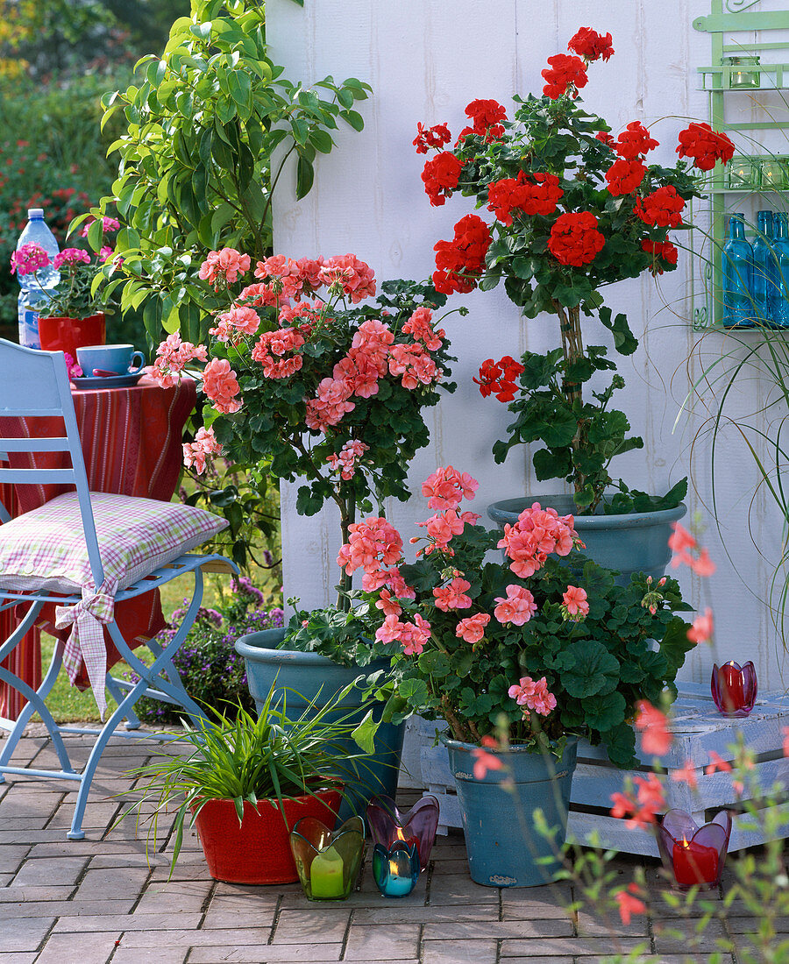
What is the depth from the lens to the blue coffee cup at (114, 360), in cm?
637.1
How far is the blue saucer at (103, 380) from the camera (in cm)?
632.0
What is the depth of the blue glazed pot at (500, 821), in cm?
474.6
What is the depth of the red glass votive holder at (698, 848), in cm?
460.5
